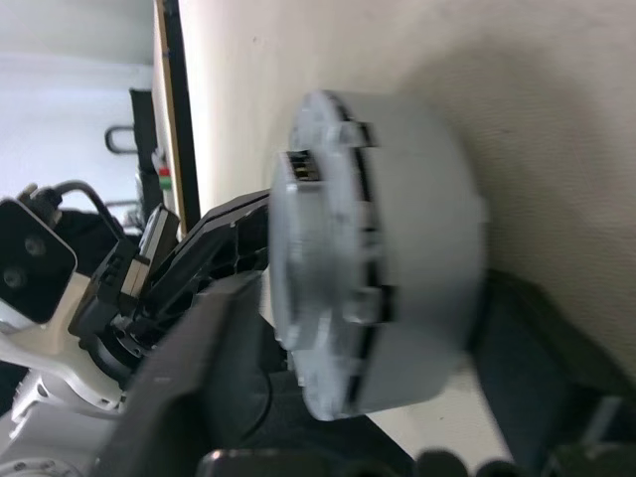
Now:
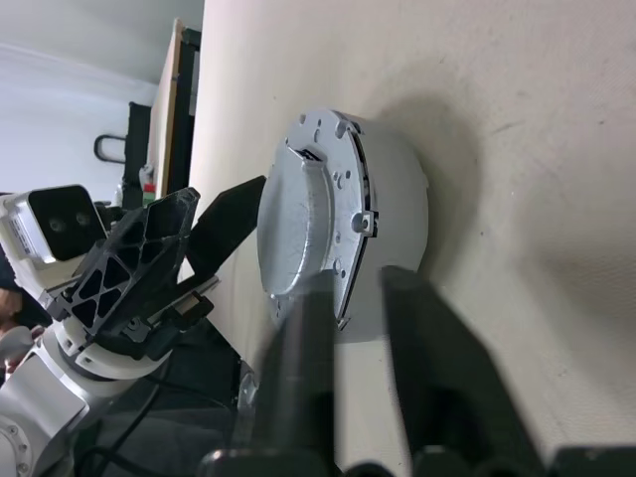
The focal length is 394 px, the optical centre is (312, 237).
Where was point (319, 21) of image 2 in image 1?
out of view
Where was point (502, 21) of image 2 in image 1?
out of view
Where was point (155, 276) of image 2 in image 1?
moved
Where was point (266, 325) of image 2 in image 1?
hidden
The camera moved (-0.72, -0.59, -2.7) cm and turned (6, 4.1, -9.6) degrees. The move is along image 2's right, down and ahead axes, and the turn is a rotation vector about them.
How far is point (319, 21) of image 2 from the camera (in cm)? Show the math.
In image 1: out of view, so can't triangulate
Depth ≈ 24.4 cm
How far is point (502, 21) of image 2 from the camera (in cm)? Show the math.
In image 1: out of view, so can't triangulate
Depth ≈ 12.2 cm
